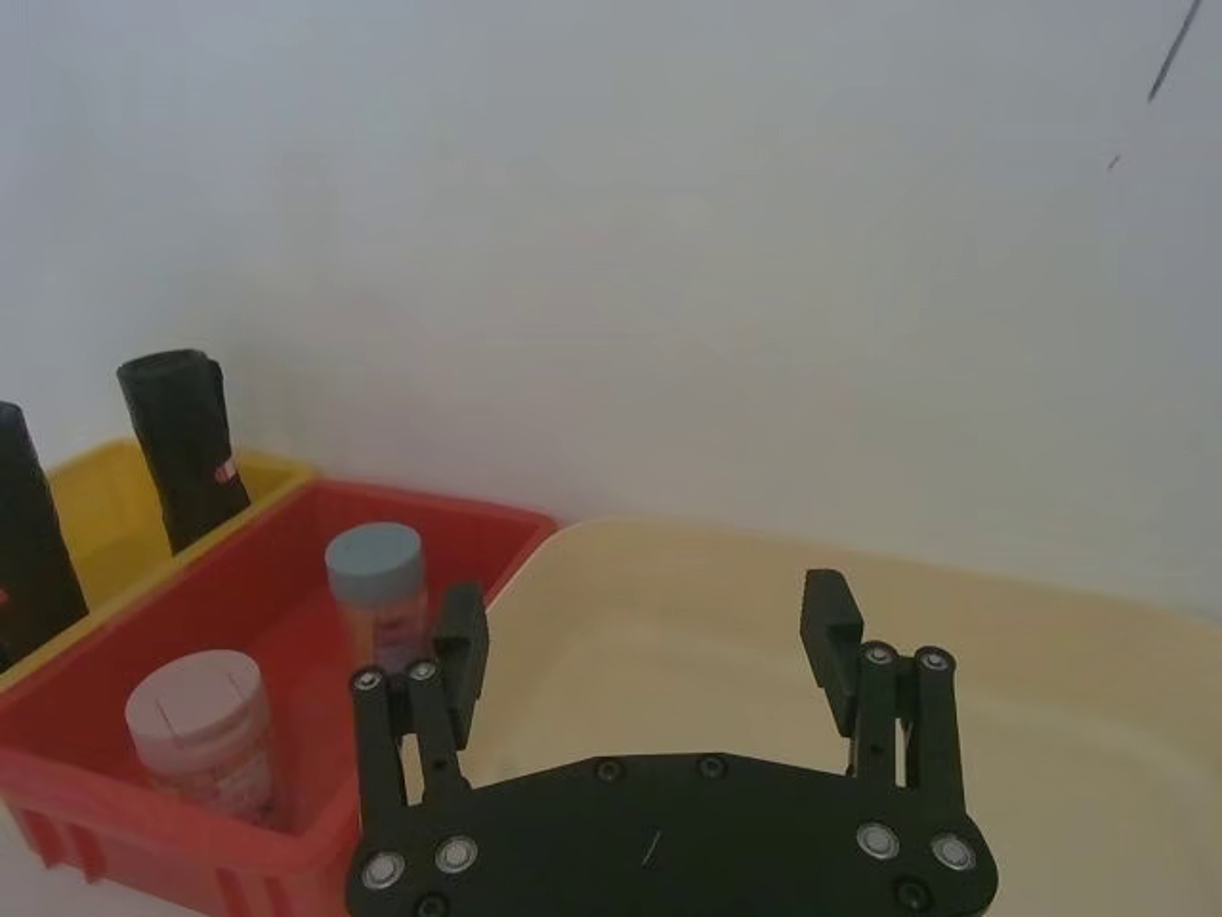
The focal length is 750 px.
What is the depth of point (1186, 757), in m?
0.360
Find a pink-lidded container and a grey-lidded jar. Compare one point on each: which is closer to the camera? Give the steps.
Pink-lidded container: at (197, 715), depth ≈ 29.0 cm
Grey-lidded jar: at (375, 562), depth ≈ 38.4 cm
Compare the depths: 29.0 < 38.4
Answer: pink-lidded container
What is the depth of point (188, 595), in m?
0.397
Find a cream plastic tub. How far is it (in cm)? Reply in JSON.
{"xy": [646, 635], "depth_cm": 44.7}
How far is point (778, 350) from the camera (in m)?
0.382
